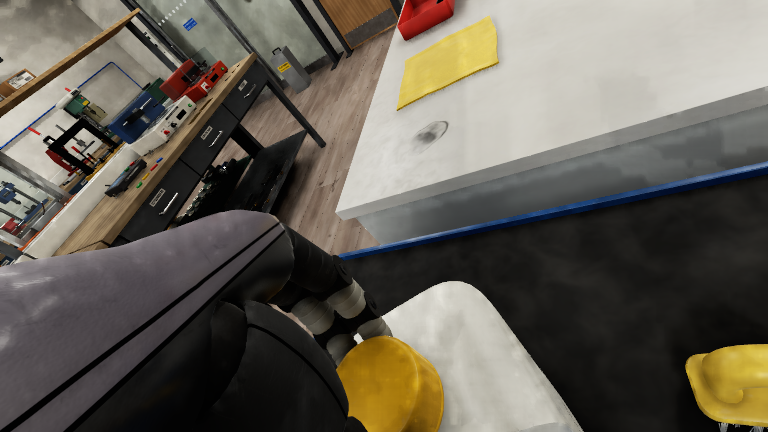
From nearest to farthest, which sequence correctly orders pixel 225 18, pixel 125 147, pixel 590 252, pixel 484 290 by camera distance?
pixel 590 252 → pixel 484 290 → pixel 125 147 → pixel 225 18

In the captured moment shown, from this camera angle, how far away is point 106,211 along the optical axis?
1882mm

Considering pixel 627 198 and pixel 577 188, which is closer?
pixel 627 198

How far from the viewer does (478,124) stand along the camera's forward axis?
0.639 m

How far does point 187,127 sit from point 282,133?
1.858 meters

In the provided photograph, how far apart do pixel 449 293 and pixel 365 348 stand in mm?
81

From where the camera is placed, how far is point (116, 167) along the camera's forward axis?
7.445ft

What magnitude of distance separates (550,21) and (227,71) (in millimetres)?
2573

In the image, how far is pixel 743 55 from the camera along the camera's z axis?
17.35 inches

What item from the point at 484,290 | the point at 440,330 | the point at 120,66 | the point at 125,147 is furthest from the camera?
the point at 120,66

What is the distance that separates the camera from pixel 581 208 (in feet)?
1.499

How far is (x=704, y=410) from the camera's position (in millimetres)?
267

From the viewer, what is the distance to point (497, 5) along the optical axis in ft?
2.967

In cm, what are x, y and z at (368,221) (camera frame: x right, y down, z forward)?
(-3.2, 1.1, 73.1)

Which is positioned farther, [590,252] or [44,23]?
[44,23]

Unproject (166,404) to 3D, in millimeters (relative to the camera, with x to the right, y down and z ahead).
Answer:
(-31, 27, 52)

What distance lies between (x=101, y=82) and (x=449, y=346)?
6357 millimetres

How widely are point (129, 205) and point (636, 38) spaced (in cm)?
196.3

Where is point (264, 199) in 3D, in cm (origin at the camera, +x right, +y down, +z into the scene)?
(-84.4, -11.6, 253.9)

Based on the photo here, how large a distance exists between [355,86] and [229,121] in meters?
1.687

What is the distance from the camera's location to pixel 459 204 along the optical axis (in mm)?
647

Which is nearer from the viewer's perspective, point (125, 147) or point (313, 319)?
point (313, 319)

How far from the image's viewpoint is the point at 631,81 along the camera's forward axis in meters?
0.511
